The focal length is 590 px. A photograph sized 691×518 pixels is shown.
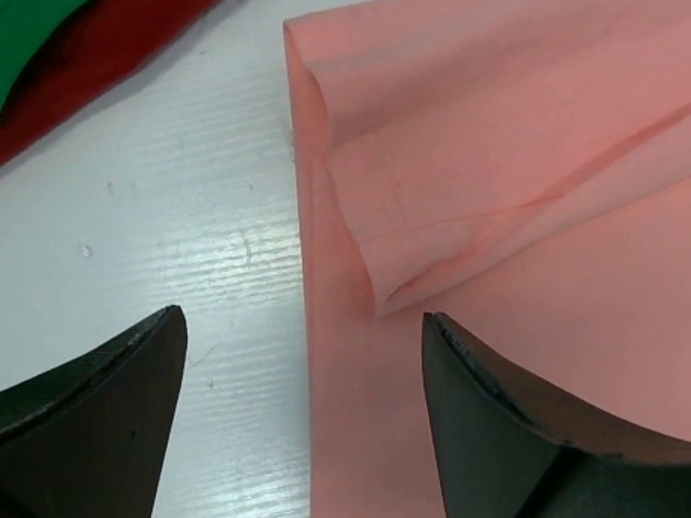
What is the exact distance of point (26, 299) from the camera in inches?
10.39

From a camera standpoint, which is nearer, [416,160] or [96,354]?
[96,354]

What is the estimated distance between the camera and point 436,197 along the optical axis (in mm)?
260

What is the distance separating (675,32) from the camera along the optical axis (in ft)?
0.862

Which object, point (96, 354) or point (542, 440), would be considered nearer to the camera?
point (542, 440)

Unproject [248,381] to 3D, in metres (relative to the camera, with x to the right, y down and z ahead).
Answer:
(-0.043, 0.054, 0.262)

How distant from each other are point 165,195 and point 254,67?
71 millimetres

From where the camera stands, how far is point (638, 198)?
261mm

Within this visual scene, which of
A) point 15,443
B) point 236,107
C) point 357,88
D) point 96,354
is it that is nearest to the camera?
point 15,443

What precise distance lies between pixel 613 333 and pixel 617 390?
25 millimetres

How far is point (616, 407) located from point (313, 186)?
164 mm

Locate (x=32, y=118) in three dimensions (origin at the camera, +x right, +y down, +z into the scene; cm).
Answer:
(-13.4, -6.0, 24.7)

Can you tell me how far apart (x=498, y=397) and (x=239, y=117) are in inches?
8.22

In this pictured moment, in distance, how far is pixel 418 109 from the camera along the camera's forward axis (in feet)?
0.857

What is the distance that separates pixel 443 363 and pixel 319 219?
14.7 cm

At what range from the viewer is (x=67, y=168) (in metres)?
0.266

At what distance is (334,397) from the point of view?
0.261 metres

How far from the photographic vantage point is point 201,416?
0.262m

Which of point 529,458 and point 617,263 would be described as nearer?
point 529,458

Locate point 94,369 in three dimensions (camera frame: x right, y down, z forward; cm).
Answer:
(-4.3, 1.9, 9.9)

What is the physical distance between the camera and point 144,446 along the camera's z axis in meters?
0.116

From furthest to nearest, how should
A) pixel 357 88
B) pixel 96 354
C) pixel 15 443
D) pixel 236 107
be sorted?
pixel 236 107
pixel 357 88
pixel 96 354
pixel 15 443

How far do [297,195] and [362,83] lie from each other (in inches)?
2.22
